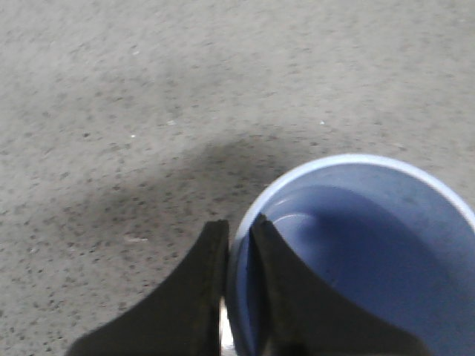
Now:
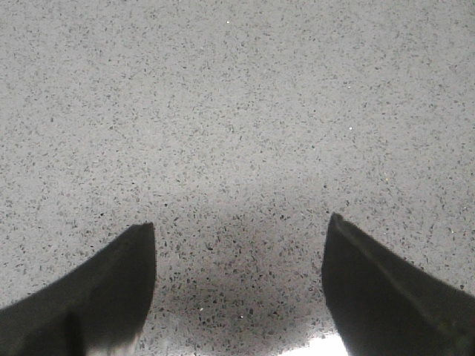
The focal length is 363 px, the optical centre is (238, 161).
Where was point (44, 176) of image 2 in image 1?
out of view
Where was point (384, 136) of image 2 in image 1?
out of view
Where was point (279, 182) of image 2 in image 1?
out of view
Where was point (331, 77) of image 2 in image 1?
out of view
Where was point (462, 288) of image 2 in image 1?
out of view
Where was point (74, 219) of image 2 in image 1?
out of view
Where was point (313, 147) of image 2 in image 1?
out of view
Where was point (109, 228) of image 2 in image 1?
out of view
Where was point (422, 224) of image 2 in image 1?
out of view
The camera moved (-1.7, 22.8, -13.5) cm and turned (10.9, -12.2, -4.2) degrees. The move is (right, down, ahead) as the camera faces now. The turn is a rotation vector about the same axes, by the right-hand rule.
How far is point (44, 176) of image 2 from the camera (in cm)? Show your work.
Same point in image 1: out of view, so can't triangulate
Depth by eye ≈ 27.8 cm
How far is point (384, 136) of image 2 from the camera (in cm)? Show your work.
Same point in image 1: out of view, so can't triangulate
Depth by eye ≈ 29.0 cm
